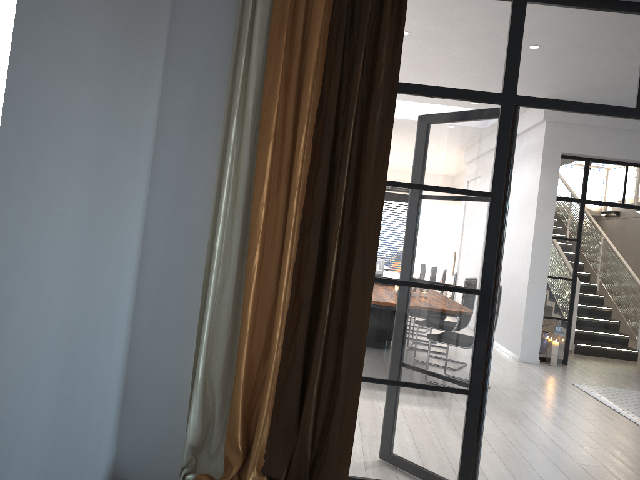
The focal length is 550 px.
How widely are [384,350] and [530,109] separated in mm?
5746

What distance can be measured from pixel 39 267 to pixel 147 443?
1307mm

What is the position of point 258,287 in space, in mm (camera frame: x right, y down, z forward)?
(-290, 294, 2613)

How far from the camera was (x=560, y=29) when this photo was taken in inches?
115

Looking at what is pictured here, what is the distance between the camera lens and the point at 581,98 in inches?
114

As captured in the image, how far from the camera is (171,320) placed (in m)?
2.72

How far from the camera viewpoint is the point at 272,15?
2666 millimetres

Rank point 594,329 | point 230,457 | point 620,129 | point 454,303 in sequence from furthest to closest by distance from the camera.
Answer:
point 594,329, point 620,129, point 454,303, point 230,457

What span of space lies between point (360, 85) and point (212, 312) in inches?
50.5

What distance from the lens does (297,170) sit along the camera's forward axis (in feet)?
8.49

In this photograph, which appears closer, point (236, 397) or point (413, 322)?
point (236, 397)

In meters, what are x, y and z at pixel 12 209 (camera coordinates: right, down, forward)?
(-0.89, -0.05, 1.61)

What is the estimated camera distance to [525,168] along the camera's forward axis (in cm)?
765

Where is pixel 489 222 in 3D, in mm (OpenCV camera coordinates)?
(886, -17, 2892)

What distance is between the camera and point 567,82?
2.91m

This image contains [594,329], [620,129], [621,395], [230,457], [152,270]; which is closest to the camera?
[230,457]

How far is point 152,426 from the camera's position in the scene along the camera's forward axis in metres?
2.71

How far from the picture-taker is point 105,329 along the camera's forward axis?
2.40 metres

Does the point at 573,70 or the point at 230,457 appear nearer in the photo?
the point at 230,457

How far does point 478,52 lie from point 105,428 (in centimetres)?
261

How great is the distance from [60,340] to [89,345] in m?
0.26

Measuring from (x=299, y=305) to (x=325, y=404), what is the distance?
471 millimetres

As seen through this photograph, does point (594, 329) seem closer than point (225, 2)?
No
